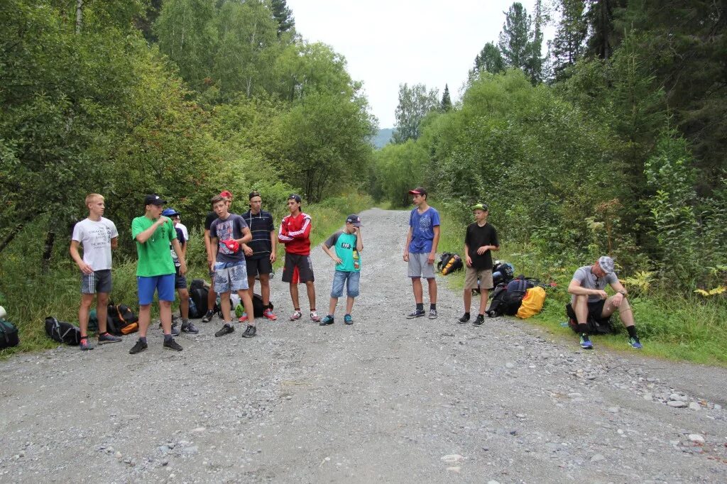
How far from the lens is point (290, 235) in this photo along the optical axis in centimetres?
768

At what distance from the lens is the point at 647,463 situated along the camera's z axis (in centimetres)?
357

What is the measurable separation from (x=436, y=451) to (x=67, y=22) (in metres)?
11.6

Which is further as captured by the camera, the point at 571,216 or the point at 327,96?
the point at 327,96

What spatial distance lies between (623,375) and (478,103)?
35343 mm

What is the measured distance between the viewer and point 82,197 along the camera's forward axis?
24.8 ft

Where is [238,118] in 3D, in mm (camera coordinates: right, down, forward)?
(-8404, -8261, 32531)

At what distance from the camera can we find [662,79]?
1477 centimetres

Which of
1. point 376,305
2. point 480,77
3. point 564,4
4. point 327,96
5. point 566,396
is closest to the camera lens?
point 566,396

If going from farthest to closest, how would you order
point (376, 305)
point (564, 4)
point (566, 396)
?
point (564, 4), point (376, 305), point (566, 396)

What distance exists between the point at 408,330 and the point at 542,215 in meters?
6.73

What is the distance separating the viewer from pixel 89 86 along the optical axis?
28.8 feet

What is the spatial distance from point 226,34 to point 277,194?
2664cm

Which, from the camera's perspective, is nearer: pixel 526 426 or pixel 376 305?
pixel 526 426

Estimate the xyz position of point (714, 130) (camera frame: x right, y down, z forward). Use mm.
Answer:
(9805, -3123, 13547)

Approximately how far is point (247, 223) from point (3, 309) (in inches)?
135

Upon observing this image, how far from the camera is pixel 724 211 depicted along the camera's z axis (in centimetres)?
844

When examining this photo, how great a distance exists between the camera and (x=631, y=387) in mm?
5219

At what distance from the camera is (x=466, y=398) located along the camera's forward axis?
15.6ft

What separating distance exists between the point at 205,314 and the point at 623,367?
6.11 metres

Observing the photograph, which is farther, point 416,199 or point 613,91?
point 613,91

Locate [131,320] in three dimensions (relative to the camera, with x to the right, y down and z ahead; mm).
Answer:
(-3446, 1166, 7211)

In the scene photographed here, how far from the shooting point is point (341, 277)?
7566 millimetres
